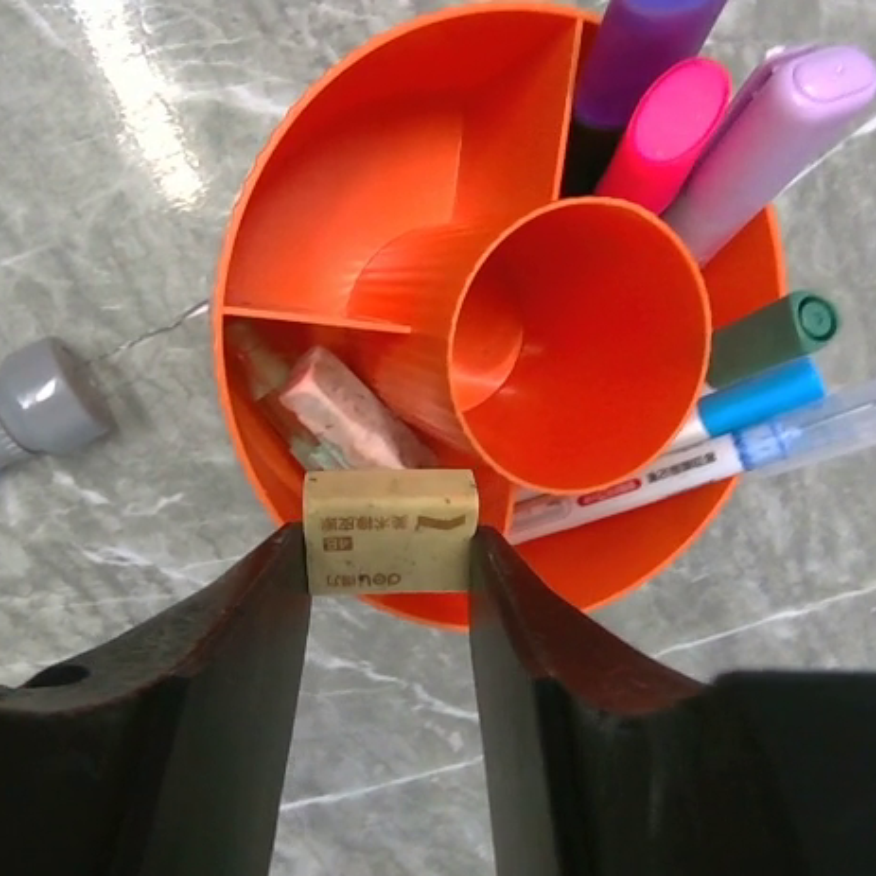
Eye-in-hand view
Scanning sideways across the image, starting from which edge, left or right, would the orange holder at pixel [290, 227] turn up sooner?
Left
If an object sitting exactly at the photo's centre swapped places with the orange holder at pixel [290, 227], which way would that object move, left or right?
Left
